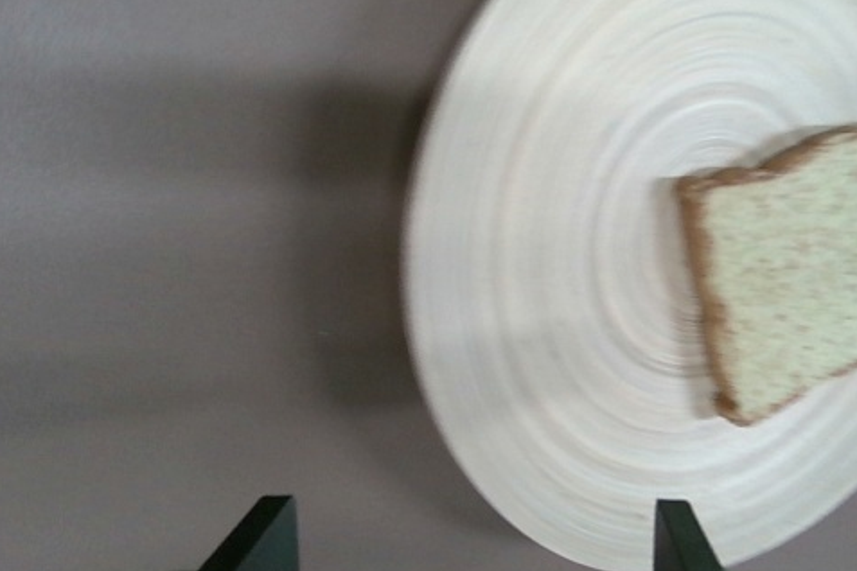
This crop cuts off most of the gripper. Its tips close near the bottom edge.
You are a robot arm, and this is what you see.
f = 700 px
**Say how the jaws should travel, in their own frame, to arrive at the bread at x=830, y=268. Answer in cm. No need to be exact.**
Right by 15 cm, up by 6 cm, forward by 16 cm

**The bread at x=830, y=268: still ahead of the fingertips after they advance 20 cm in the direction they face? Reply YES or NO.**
NO

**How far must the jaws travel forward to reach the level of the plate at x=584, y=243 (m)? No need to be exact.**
0.13 m

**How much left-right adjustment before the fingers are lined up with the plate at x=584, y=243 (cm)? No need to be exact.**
Right by 4 cm

